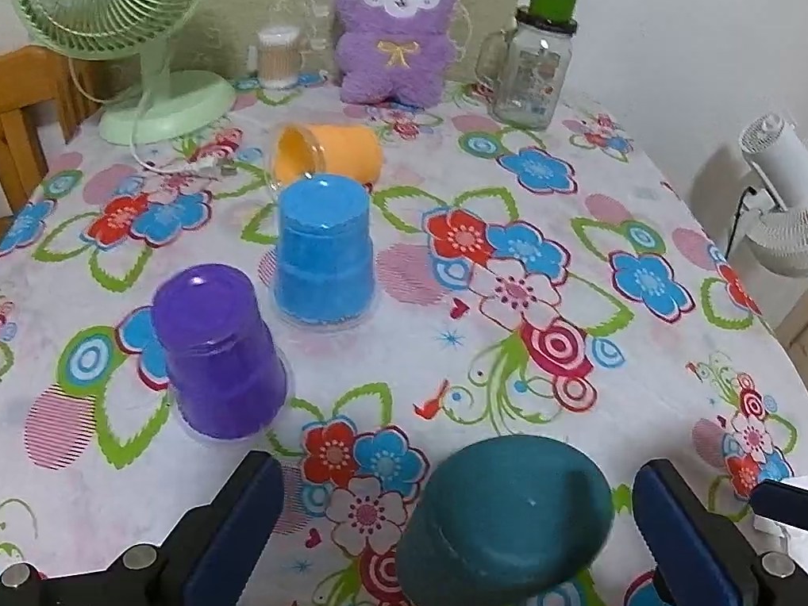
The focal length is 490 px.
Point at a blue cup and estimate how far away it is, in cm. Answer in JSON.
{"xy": [324, 255], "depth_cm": 26.7}
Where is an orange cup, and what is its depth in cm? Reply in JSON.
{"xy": [351, 151], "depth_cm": 36.5}
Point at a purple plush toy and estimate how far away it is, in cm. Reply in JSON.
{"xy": [394, 1], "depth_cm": 45.4}
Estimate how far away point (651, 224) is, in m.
0.46
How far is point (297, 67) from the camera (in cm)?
53.7
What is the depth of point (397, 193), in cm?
41.7
